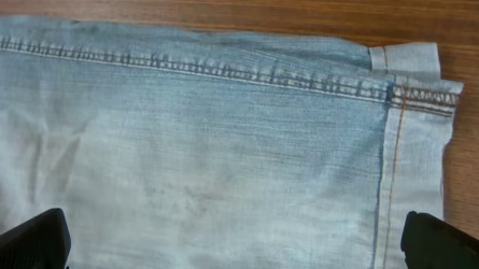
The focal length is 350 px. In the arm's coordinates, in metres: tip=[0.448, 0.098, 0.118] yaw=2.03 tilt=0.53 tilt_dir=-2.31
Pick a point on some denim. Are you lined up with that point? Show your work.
Denim: pixel (230, 151)
Spot straight below the gripper: (286, 168)
Gap right in the image ≈ -0.036 m
Gap up in the image ≈ 0.010 m
Image right, in the arm's axes = (cos(yaw), sin(yaw)) = (cos(2.03), sin(2.03)) = (-0.443, 0.896)
Image up, in the arm's axes = (-sin(yaw), cos(yaw)) = (-0.896, -0.443)
Move = gap right × image right + gap up × image up = -0.036 × (-0.443, 0.896) + 0.010 × (-0.896, -0.443) = (0.007, -0.037) m
Goal = tip + move = (0.448, 0.098) + (0.007, -0.037) = (0.455, 0.061) m
Distance to move = √(0.007² + (-0.037)²) = 0.038 m
Lined up (within 0.02 m)? 0.038 ≥ 0.02, so no
